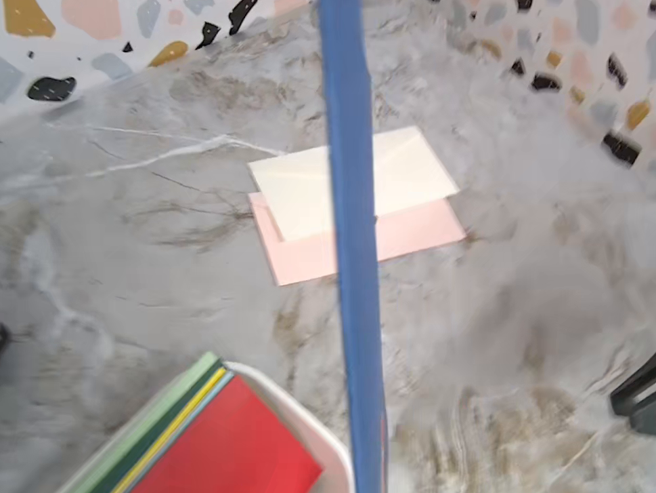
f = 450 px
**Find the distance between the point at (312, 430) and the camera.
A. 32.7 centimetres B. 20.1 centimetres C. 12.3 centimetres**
A.

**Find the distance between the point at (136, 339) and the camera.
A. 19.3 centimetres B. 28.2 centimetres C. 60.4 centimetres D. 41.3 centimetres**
D.

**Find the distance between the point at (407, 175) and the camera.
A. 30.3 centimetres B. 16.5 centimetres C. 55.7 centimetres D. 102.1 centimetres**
C.

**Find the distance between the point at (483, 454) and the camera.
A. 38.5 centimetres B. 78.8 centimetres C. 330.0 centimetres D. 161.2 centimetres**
A.

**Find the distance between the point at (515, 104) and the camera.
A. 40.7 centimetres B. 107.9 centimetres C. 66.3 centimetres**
C.

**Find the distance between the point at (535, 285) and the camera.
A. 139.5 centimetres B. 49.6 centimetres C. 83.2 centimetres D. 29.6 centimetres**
B.

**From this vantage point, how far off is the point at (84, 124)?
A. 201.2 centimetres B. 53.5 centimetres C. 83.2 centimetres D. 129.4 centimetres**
B.

